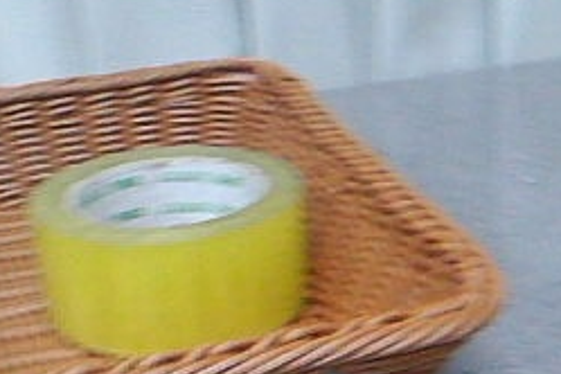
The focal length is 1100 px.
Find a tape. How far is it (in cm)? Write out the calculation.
Position in the image: (172, 246)
Edge pixels: (44, 266), (304, 226)
Size in the image = √((304 - 44)² + (266 - 226)²) = 263 px
Real size ≈ 10.3 cm
Distance = focal length × real size / size in the image = 1100 × 10.3 / 263 = 43.1 cm
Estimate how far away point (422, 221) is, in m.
0.403
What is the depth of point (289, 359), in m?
0.316
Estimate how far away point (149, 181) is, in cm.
48.6
